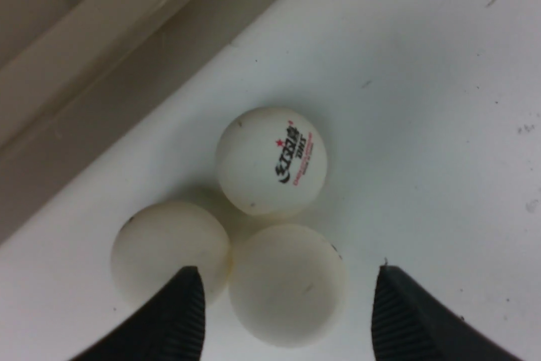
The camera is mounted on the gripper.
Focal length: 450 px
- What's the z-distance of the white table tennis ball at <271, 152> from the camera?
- about 0.144 metres
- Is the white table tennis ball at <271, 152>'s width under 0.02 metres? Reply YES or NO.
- NO
